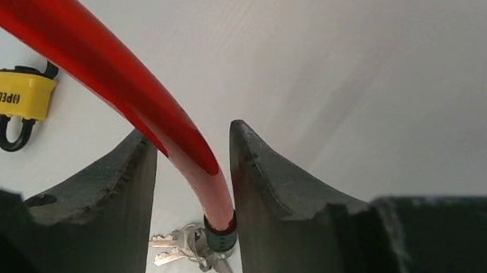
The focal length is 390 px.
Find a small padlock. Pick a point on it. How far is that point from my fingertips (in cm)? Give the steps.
Where the fingertips would meet: at (191, 129), depth: about 14.9 cm
Small padlock: at (23, 86), depth: about 29.8 cm
Ahead = object depth - fingertip depth = 29.8 - 14.9 = 14.9 cm
Right of the fingertips: about -13.0 cm
Down from the fingertips: about -1.5 cm
Straight-line distance = sqrt(ahead^2 + right^2 + down^2) = sqrt(14.9^2 + (-13.0)^2 + (-1.5)^2) = 19.8 cm
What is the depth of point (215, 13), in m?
0.278
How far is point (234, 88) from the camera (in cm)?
25.3
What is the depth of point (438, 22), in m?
0.214
